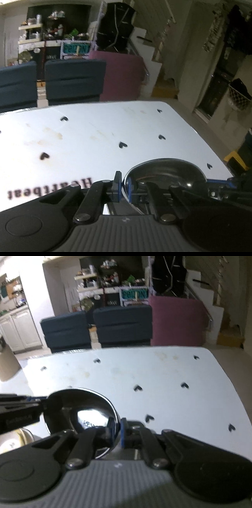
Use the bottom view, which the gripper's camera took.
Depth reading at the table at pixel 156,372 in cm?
52.6
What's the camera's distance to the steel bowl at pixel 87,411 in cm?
19.2
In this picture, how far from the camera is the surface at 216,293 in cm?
150.6
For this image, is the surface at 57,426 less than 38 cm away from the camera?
yes
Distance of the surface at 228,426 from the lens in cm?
34.2
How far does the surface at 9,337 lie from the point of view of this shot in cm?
201.5
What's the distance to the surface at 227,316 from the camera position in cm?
193.1
